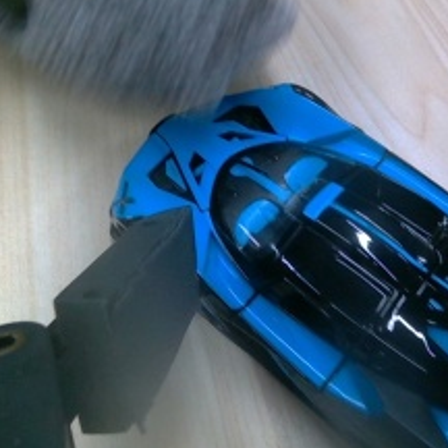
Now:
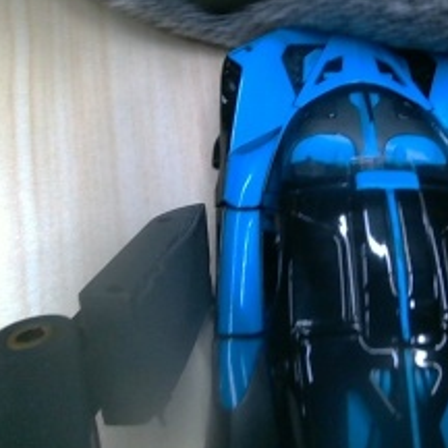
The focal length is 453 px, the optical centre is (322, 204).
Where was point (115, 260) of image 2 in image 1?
on the gripper
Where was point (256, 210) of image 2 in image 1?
moved
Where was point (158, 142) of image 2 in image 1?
[72, 233]
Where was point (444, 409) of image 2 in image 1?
on the gripper
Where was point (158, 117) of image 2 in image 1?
[73, 210]
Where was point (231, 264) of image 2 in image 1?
moved
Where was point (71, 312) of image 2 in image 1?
out of view
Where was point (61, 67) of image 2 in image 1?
out of view
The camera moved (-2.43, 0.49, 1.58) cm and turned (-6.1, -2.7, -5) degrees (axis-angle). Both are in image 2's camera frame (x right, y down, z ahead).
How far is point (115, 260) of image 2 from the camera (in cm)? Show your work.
Match in image 1: it moves with the camera, so can't triangulate
Depth ≈ 7.0 cm
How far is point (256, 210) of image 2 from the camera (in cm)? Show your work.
Match in image 1: it moved, so can't triangulate
Depth ≈ 8.1 cm
